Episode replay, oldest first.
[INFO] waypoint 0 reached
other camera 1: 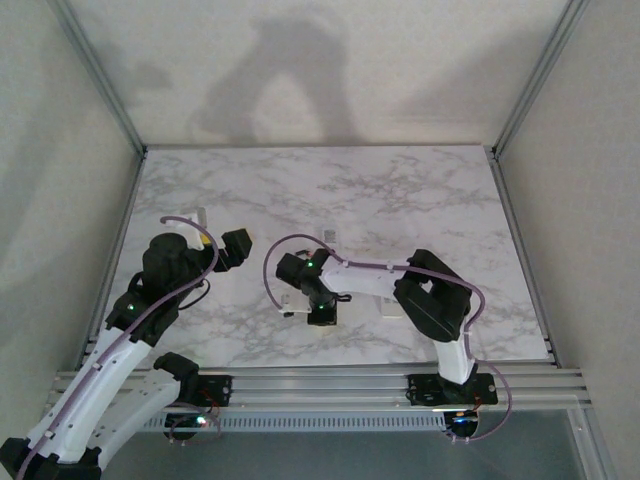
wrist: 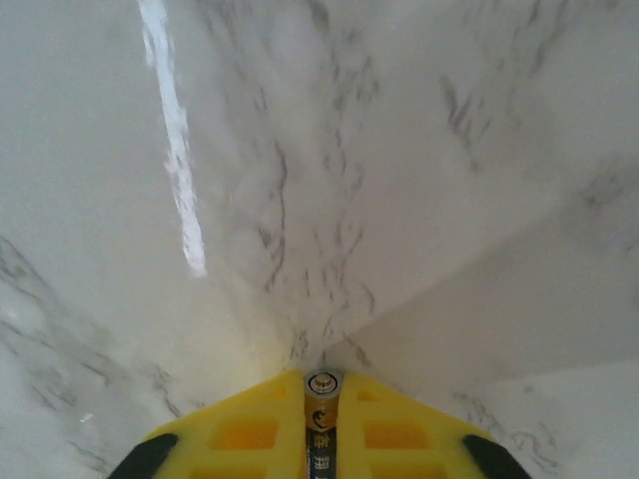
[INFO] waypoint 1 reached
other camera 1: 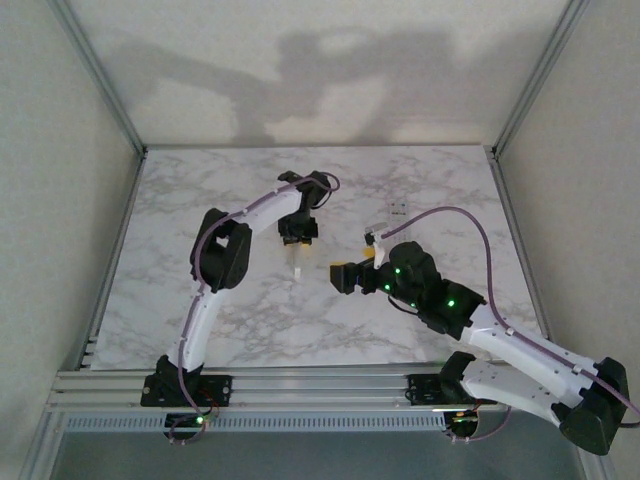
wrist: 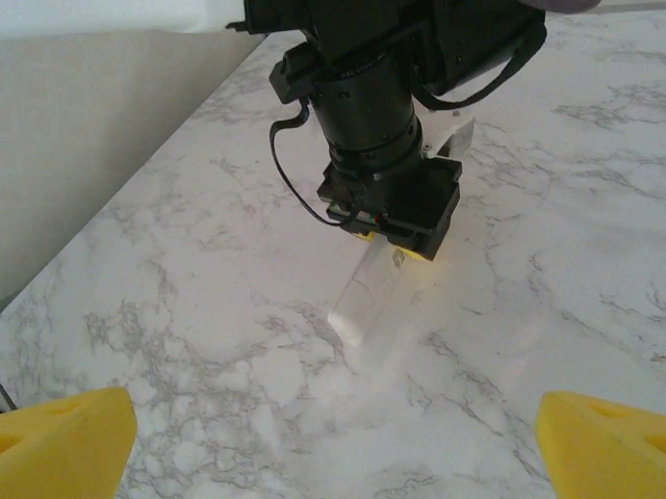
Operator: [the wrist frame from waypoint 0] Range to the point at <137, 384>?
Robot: approximately 9.7 cm
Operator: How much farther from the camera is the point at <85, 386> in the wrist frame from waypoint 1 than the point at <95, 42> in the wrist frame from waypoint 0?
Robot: 35.9 cm
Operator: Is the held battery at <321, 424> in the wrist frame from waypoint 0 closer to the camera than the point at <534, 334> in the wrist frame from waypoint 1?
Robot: yes
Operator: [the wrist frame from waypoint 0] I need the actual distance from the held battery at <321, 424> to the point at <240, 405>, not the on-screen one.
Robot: approximately 2.3 cm
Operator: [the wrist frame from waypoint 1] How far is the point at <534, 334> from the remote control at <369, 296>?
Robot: approximately 12.2 cm
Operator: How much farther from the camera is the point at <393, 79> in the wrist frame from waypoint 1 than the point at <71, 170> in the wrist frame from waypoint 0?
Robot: 13.5 cm
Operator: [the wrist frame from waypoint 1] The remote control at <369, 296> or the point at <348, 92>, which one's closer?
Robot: the point at <348, 92>
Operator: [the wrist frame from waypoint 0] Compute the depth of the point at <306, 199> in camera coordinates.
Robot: approximately 7.3 cm
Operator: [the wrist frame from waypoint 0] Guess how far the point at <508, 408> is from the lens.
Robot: approximately 9.6 cm
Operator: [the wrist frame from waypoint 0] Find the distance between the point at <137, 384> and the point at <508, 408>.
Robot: approximately 9.2 cm
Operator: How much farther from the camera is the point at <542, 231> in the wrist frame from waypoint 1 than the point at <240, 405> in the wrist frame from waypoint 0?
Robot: 26.5 cm
